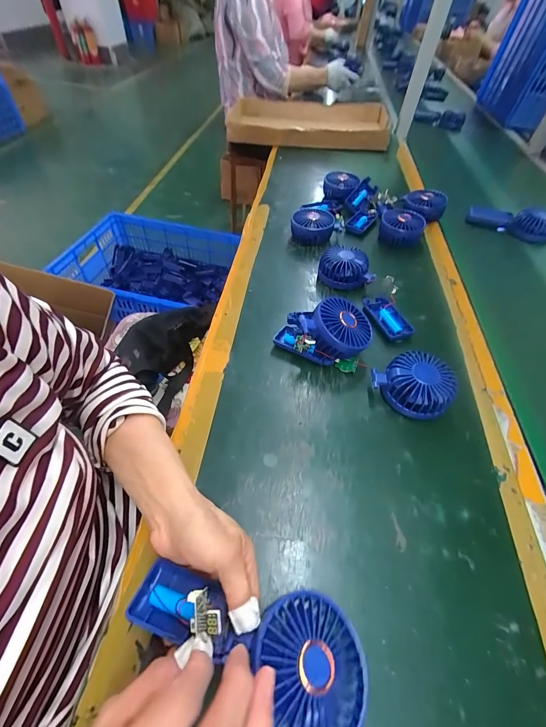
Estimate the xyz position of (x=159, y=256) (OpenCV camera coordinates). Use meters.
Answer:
(-0.548, -0.517, 1.489)

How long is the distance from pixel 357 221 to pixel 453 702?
2.433 feet

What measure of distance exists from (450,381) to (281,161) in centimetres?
90.6

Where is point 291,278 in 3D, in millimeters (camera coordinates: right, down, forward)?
(35, -159, 577)

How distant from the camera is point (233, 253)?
1.315 metres

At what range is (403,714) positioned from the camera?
242 millimetres

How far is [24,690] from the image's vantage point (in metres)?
0.233

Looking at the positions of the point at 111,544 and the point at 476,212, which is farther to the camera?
the point at 476,212

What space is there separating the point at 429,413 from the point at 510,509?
12.4 centimetres

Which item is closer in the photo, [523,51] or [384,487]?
[384,487]

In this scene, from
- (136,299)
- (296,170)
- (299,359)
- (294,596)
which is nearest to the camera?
(294,596)

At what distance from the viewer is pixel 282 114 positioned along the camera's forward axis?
4.106 feet

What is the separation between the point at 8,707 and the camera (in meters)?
0.225

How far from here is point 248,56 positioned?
4.251ft

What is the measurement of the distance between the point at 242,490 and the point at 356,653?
0.164 metres

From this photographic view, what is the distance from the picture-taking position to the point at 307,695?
20.4cm

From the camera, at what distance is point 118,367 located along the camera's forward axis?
360 mm

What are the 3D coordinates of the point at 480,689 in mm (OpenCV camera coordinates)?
(168, 264, 250)

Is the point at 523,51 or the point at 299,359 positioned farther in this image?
the point at 523,51

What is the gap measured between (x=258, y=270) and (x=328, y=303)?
20.6 cm

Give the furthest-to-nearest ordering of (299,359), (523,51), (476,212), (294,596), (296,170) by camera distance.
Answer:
(523,51) → (296,170) → (476,212) → (299,359) → (294,596)

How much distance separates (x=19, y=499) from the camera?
0.676ft

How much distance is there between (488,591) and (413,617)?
0.255 feet
